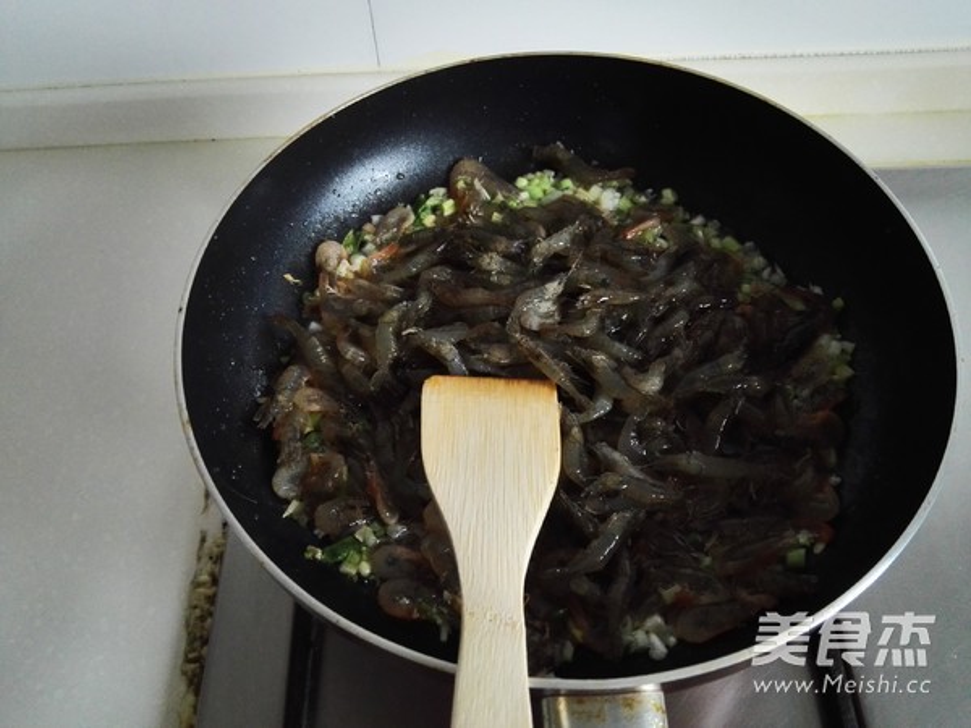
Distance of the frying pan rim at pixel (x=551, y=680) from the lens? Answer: about 16.7 inches
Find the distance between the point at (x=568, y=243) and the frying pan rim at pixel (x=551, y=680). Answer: about 8.5 inches
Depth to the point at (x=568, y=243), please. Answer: about 22.5 inches
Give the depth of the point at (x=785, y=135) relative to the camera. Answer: about 22.4 inches
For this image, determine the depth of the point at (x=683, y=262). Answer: about 22.7 inches
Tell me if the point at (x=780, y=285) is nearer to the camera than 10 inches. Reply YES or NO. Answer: NO
